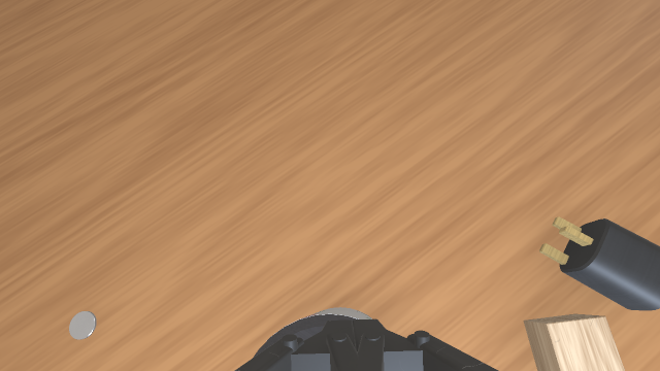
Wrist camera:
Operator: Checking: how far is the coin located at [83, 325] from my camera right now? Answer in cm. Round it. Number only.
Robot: 24
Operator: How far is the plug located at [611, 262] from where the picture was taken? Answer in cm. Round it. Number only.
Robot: 20
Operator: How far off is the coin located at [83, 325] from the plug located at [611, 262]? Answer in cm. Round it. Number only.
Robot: 35
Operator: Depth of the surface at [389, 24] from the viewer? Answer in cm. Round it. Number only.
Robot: 31
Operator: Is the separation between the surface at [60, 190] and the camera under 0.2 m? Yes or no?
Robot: no
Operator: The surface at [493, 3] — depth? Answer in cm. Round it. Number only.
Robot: 31
